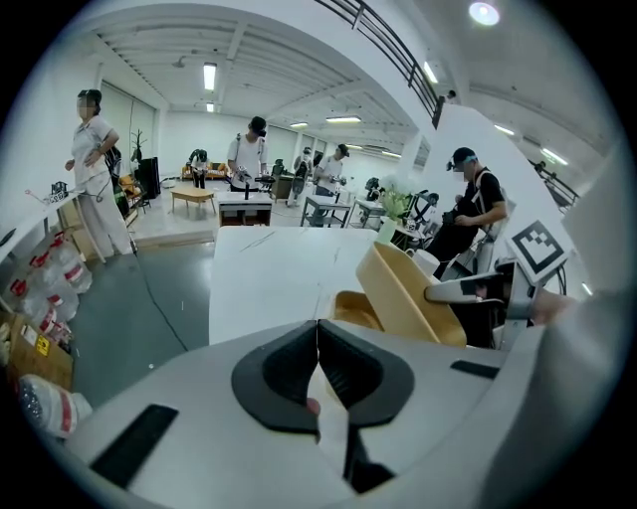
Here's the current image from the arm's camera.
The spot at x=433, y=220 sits 278.2 cm from the camera.
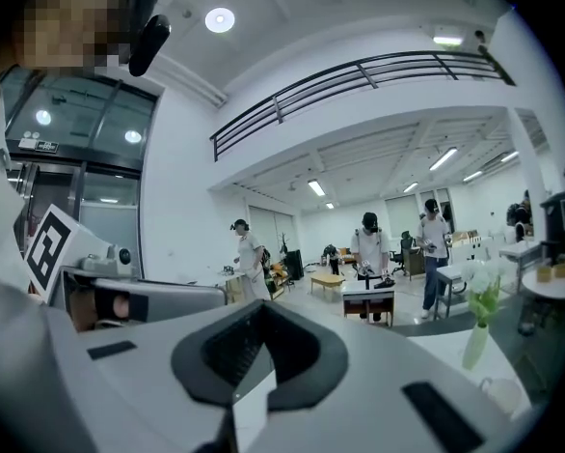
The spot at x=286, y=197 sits 467.4 cm from the camera.
